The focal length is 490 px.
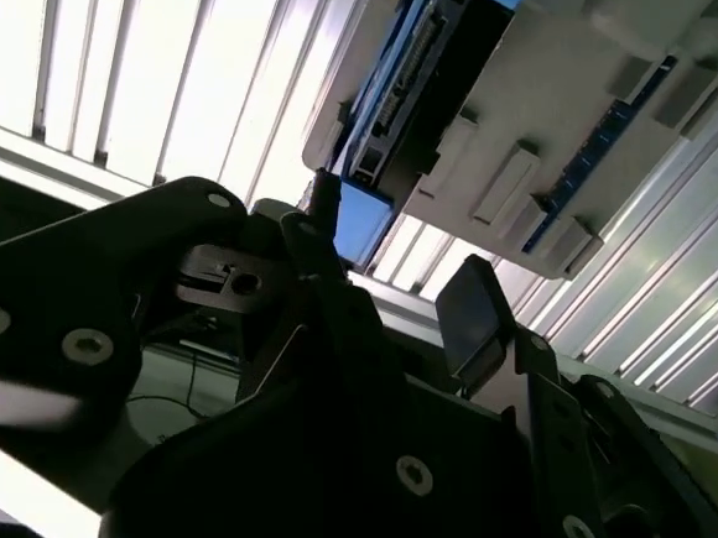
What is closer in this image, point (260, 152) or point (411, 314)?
point (260, 152)

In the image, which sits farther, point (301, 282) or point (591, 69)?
point (591, 69)

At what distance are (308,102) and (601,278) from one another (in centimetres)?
24.6

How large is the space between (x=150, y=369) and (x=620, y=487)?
4.612 feet

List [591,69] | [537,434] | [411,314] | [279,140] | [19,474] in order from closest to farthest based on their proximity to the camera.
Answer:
[19,474] → [537,434] → [591,69] → [279,140] → [411,314]

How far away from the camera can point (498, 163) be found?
0.309 meters

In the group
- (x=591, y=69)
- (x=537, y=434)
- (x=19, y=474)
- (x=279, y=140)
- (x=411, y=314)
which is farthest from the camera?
(x=411, y=314)

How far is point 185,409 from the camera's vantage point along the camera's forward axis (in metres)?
1.419

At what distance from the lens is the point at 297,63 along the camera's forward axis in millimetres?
291

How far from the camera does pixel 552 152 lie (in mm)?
305

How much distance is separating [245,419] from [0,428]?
0.031 m

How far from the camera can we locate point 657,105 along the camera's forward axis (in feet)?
0.945

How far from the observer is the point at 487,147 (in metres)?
0.304

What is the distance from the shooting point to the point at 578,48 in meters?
0.275

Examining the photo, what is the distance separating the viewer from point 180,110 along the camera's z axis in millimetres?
307

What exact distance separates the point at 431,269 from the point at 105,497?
0.315 metres

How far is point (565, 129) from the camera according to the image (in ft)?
0.975

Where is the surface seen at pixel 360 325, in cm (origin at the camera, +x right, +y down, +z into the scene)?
(0.0, 1.0, 8.8)

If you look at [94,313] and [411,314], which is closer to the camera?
[94,313]

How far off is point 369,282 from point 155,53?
20.5 centimetres

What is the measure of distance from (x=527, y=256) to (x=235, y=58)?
231mm

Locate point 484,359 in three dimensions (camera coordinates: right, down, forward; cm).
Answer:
(3.2, 2.3, 12.6)

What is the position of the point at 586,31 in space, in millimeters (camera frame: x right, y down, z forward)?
(126, -132, 270)
